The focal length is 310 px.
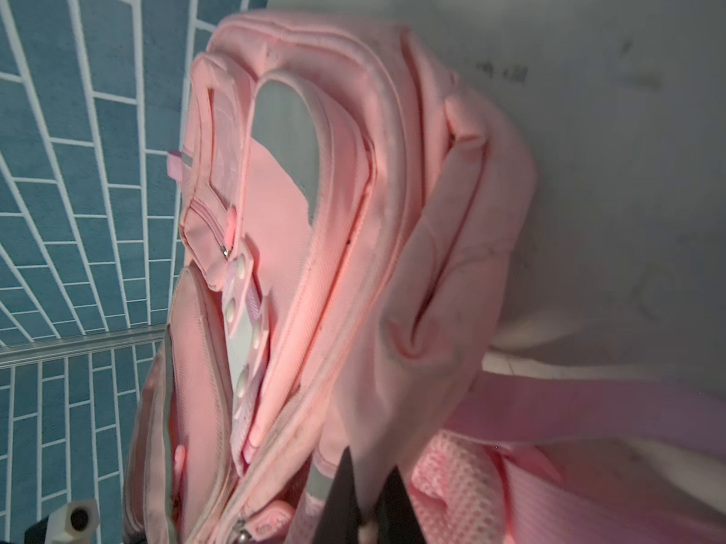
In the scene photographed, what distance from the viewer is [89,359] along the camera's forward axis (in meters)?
0.709

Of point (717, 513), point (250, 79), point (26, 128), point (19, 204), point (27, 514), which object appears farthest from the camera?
point (27, 514)

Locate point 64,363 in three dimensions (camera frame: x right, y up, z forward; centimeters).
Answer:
(-67.6, -19.6, 68.5)

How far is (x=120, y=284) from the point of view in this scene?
0.588m

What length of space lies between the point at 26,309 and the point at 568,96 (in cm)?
82.2

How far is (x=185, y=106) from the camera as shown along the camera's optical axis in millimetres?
349

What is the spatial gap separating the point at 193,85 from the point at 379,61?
206 mm

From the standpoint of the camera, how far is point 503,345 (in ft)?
0.370

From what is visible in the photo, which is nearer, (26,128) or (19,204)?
(26,128)

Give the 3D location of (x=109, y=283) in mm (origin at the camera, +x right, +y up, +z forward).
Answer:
(-477, -22, 575)

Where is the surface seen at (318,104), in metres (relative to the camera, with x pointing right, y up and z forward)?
(-0.014, 0.050, 0.101)

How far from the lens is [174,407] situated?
268mm

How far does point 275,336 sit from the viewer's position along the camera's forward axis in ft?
0.506

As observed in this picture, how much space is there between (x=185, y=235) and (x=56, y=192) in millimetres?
232

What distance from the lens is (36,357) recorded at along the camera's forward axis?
659 mm

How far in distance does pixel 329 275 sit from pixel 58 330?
845 mm

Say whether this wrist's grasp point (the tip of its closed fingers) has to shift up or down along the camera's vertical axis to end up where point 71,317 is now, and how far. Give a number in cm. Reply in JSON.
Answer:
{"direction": "down", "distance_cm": 3.5}

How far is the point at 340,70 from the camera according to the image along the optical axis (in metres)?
0.109

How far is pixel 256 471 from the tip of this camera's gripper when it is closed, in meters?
0.086

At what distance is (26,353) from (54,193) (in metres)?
0.505

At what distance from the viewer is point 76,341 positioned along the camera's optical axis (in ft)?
2.286

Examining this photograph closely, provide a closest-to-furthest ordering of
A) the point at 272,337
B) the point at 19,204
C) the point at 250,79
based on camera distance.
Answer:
1. the point at 272,337
2. the point at 250,79
3. the point at 19,204

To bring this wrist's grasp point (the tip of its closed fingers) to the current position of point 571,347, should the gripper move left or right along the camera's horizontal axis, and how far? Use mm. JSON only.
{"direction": "right", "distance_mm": 67}

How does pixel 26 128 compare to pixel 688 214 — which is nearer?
pixel 688 214

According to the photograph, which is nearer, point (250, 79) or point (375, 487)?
point (375, 487)

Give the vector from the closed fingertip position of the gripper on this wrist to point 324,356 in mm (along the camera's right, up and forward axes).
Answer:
(-13, 25, 21)
